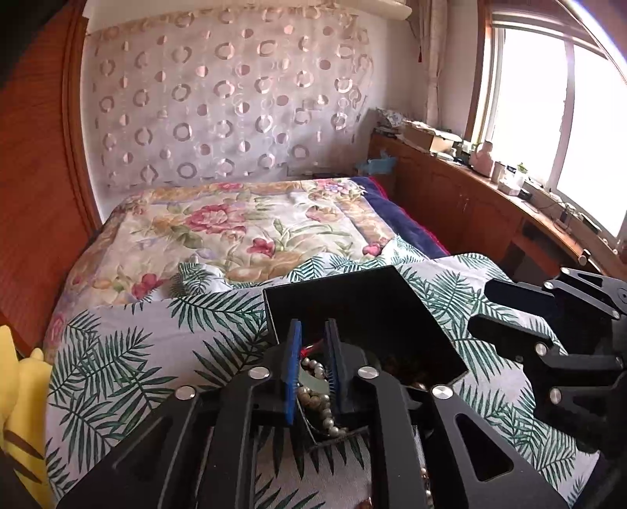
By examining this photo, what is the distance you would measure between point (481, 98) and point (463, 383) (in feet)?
6.648

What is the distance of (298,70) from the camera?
54.05 inches

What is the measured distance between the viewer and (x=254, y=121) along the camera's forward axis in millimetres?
1560

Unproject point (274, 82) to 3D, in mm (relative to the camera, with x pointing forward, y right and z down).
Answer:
(1395, -285, -1374)

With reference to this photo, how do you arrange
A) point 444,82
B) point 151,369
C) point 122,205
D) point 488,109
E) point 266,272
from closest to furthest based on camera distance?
point 151,369, point 266,272, point 122,205, point 488,109, point 444,82

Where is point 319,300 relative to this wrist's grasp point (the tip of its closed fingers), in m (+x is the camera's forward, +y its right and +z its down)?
(0.082, 0.006, -0.004)

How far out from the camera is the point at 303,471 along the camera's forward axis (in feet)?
0.421

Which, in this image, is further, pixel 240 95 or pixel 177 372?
pixel 240 95

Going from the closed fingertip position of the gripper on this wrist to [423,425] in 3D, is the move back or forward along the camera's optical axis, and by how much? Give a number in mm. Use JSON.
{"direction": "back", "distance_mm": 72}

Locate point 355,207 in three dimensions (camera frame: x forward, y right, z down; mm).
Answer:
(1103, 200, -280)

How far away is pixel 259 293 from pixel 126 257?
689 mm

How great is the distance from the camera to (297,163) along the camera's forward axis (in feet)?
6.209

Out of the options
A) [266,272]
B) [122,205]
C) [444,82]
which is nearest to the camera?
[266,272]

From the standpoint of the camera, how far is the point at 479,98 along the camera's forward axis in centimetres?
114.0

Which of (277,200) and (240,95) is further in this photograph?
(240,95)

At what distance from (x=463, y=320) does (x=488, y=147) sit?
1507 millimetres

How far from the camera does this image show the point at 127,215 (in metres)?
0.827

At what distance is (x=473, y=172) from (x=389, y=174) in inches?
26.21

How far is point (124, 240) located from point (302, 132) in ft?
5.089

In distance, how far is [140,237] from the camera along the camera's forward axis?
748mm

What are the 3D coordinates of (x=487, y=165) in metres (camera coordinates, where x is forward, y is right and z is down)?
(1.147, 1.122, -0.654)

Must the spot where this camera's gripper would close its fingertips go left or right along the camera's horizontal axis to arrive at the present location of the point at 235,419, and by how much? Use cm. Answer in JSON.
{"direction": "left", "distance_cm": 2.2}

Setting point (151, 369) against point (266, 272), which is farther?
point (266, 272)

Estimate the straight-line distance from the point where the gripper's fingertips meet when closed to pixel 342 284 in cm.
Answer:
8.9

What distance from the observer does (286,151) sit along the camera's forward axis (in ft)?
5.908

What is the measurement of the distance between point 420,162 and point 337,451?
174.6 cm

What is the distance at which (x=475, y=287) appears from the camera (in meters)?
0.300
